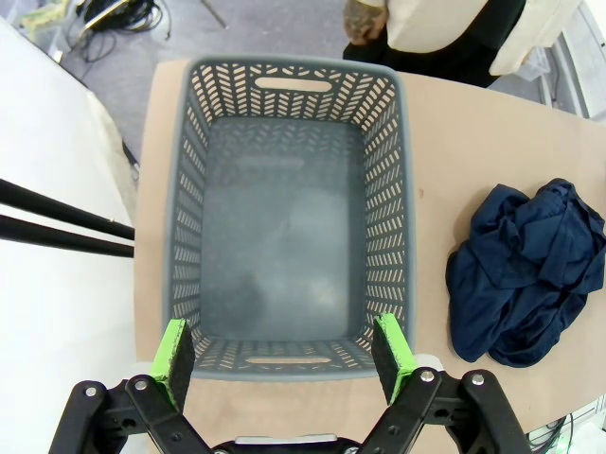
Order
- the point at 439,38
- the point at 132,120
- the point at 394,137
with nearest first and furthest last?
the point at 394,137 < the point at 439,38 < the point at 132,120

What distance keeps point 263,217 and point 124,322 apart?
0.654 m

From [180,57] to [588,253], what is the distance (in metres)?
1.606

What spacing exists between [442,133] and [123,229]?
1.797 feet

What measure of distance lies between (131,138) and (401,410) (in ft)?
4.902

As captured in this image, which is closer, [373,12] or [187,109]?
[187,109]

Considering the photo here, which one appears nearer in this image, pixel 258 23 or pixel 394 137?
pixel 394 137

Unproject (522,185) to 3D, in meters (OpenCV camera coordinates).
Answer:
(0.353, -0.071, 0.474)

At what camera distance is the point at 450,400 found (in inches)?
3.57

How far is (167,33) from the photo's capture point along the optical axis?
4.464 feet

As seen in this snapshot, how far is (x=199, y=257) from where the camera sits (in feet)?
1.274

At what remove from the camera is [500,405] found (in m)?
0.080

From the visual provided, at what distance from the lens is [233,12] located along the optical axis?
139.8cm

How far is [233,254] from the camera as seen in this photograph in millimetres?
406

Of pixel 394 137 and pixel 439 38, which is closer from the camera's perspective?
pixel 394 137

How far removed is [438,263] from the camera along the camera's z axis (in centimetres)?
44.1

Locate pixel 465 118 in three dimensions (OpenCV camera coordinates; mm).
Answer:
(252, -172, 475)

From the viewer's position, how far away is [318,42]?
1.426 metres

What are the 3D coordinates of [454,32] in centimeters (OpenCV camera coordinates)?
(28.9, -37.6, 53.6)

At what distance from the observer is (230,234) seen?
0.408 meters

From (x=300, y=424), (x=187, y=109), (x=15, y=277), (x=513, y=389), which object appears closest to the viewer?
(x=187, y=109)

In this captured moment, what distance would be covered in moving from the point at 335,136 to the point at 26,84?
96.3 centimetres

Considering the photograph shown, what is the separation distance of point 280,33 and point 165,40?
0.548 metres
